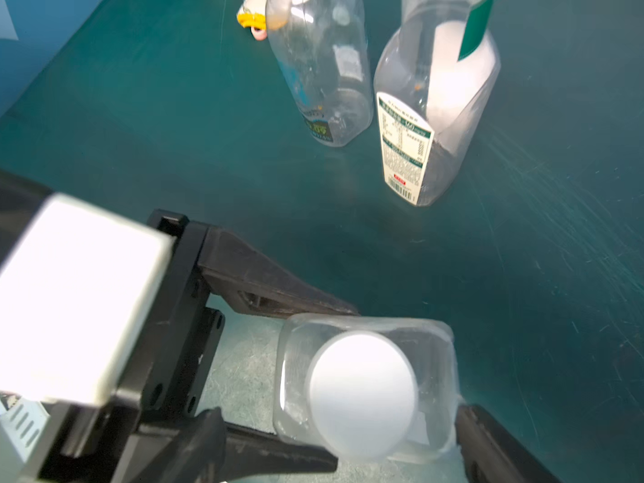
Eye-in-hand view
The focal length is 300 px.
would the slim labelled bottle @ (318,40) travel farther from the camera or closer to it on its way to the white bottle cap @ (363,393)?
Closer
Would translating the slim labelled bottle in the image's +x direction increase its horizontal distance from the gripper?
No
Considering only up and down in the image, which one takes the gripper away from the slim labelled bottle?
Down
